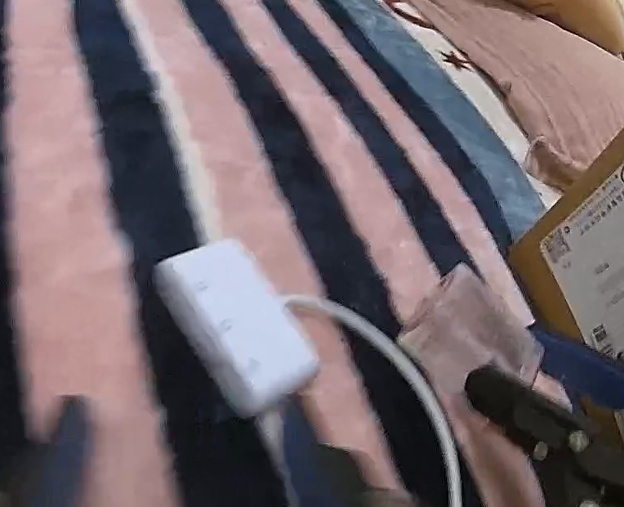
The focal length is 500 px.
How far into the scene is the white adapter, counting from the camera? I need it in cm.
14 cm
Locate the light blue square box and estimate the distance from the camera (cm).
light blue square box not found
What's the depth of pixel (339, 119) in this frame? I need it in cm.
27 cm
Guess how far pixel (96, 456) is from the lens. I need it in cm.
11 cm
